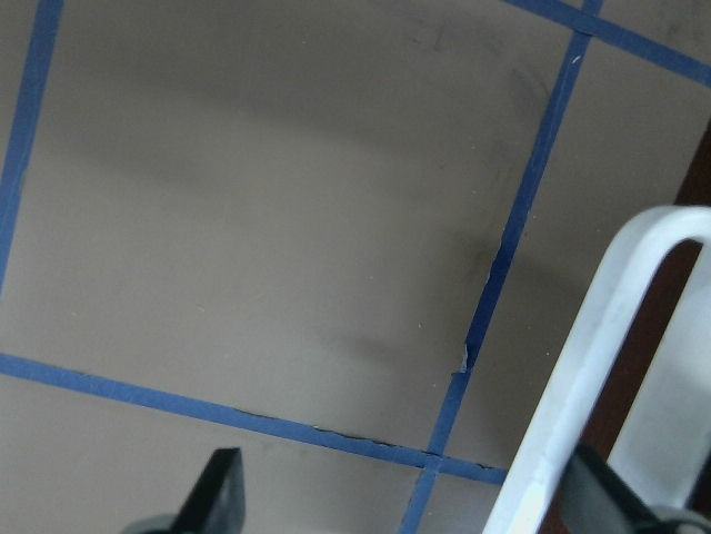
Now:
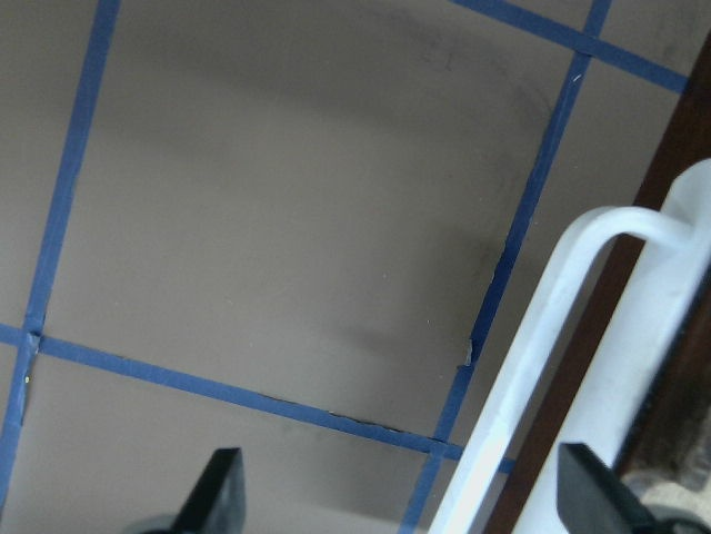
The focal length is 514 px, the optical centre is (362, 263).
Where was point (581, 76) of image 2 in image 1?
[581, 57]
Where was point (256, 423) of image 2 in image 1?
[233, 441]
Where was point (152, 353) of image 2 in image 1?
[116, 367]
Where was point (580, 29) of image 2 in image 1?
[579, 6]
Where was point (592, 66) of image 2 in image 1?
[592, 46]
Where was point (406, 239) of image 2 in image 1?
[394, 237]
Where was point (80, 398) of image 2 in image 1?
[36, 420]
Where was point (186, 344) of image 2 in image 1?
[153, 357]
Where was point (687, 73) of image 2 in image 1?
[691, 53]
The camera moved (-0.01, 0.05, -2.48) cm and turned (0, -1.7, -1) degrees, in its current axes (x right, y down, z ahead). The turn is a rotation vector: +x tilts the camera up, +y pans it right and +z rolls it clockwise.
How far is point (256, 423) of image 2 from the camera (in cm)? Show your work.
Same point in image 1: (233, 441)
Lens distortion: small
Corrected for the turn = (233, 441) rotated by (0, 1.7, 1) degrees = (246, 438)
Shift in y = 438 - 423 = 15 px
Pixels from centre = 438 - 263 = 175 px
Depth = (focal length * move down - pixels from centre * move ahead) / shift = (514 * 0.05 - 175 * (-2.48)) / 15 = (25.7 - (-434)) / 15 = 459.7 / 15 = 30.6 cm
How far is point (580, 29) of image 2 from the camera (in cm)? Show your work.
Same point in image 1: (579, 6)
Lens distortion: small
Corrected for the turn = (579, 6) rotated by (0, 1.7, 1) degrees = (602, 7)
Shift in x = 602 - 580 = 22 px
Pixels from centre = 602 - 362 = 240 px
Depth = (focal length * move right - pixels from centre * move ahead) / shift = (514 * (-0.01) - 240 * (-2.48)) / 22 = (-5.14 - (-595.2)) / 22 = 590.06 / 22 = 26.8 cm
